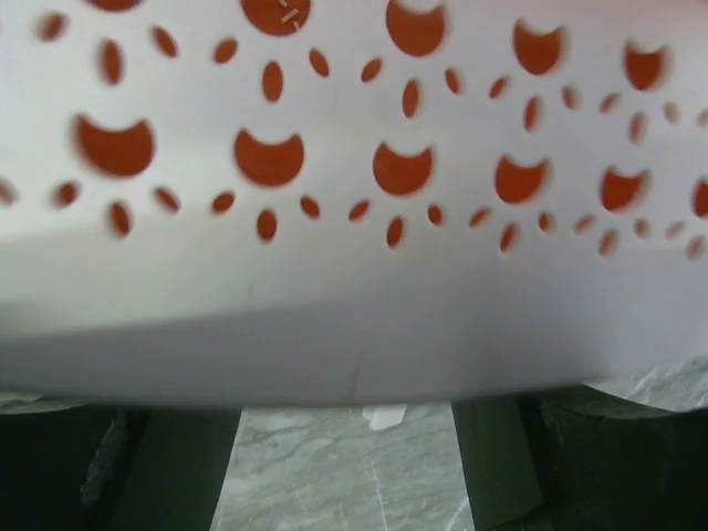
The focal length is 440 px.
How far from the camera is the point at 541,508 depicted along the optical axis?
2.69 inches

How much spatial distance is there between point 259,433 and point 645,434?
0.20 metres

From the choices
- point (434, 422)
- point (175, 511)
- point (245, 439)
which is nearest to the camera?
point (175, 511)

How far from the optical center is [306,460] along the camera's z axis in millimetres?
224

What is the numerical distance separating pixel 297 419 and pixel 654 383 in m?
0.21

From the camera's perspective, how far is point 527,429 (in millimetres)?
71

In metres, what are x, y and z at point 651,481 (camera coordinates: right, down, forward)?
(0.030, 0.023, 0.045)

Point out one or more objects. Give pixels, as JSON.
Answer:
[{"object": "litter box", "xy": [354, 299]}]

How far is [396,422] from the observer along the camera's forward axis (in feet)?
0.74

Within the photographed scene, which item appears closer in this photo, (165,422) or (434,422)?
(165,422)

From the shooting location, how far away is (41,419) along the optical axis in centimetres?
5.3

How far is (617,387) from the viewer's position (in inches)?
9.76

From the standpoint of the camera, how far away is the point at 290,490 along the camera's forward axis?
0.23 metres

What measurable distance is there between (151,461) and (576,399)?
2.96 inches

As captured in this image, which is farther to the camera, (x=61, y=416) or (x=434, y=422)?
(x=434, y=422)

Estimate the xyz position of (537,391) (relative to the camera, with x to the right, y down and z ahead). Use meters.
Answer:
(0.032, 0.023, 0.079)

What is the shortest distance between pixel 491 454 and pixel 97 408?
0.235 ft

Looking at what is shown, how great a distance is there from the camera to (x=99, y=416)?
0.206 ft
